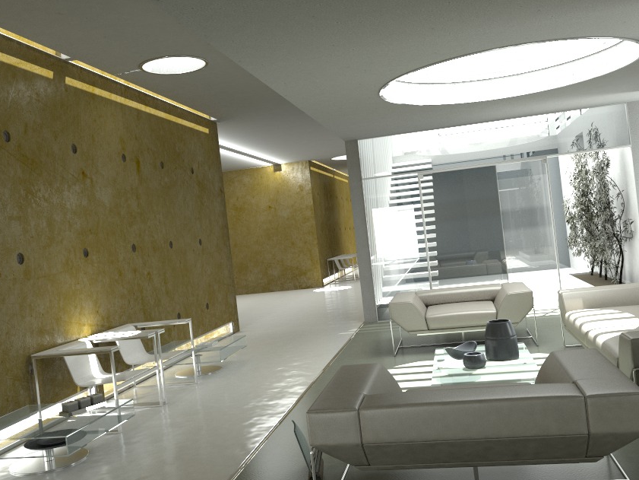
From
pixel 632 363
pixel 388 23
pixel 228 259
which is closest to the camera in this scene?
pixel 632 363

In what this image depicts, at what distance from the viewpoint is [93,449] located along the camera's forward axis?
4.90 meters

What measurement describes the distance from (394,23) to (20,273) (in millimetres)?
3523

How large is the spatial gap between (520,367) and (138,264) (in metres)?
4.29

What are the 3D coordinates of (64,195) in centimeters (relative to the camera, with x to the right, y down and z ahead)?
(-235, -41, 618)

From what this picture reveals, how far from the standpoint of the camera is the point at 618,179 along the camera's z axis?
10.1 m

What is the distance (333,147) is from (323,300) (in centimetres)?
359

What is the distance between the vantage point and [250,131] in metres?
11.8

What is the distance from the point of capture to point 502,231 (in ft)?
31.3

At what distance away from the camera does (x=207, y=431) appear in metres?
5.05

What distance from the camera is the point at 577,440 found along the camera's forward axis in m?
2.93

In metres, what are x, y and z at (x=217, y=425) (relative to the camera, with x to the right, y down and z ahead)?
(-0.79, 1.43, 5.20)

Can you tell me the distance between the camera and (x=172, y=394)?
649 cm

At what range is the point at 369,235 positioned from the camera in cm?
994

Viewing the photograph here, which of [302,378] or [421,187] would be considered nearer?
[302,378]

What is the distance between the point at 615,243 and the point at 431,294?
4.13 metres

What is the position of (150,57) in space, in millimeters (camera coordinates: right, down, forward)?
(-1678, -1806, 6639)

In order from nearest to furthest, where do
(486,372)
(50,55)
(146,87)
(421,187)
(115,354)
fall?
(486,372) < (50,55) < (115,354) < (146,87) < (421,187)

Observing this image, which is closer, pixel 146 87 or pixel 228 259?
pixel 146 87

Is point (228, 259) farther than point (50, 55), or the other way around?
point (228, 259)

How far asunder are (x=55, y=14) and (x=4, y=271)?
2.04 metres

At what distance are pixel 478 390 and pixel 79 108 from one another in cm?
506

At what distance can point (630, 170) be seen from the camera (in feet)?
30.8
